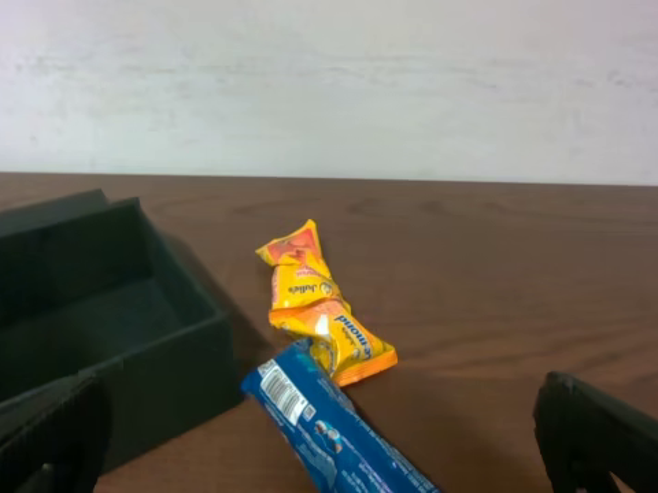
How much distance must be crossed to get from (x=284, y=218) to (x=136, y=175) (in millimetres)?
256

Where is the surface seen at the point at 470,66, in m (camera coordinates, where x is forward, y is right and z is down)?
(0.546, 0.173, -0.221)

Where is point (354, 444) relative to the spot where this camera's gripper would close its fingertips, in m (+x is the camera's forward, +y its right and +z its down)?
(0.128, 0.015, 0.065)

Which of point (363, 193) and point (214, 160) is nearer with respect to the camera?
point (363, 193)

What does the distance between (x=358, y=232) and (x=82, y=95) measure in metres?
0.422

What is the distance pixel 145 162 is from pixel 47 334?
348 mm

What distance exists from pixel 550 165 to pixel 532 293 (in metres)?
0.276

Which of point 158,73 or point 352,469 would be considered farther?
point 158,73

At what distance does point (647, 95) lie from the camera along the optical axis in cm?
55.2

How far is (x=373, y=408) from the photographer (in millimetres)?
294

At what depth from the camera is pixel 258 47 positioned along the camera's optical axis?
547 mm

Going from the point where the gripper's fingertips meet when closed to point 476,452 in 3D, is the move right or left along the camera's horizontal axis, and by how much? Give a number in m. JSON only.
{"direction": "right", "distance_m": 0.091}

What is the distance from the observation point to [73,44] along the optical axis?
0.556 meters

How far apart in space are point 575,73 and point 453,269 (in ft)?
1.032

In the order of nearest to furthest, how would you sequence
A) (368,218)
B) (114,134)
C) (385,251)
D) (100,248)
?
(100,248)
(385,251)
(368,218)
(114,134)

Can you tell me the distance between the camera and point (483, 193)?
58.4 cm

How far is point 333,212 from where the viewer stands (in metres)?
0.531

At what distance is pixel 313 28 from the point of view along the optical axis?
0.533 meters

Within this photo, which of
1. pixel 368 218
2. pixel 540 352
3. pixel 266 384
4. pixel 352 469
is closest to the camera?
pixel 352 469

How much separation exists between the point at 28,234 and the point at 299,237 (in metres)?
0.222

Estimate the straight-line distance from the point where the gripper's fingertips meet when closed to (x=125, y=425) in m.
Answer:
0.194

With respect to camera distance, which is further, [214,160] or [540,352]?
[214,160]

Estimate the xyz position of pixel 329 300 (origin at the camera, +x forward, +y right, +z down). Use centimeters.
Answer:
(32.9, 0.0, 4.0)

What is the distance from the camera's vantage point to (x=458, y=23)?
524mm

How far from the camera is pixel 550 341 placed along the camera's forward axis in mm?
350

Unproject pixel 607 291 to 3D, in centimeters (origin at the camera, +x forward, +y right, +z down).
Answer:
(40.6, 25.2, 4.0)

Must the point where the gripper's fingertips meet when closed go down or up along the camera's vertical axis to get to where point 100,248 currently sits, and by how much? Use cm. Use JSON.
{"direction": "up", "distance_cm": 3.3}
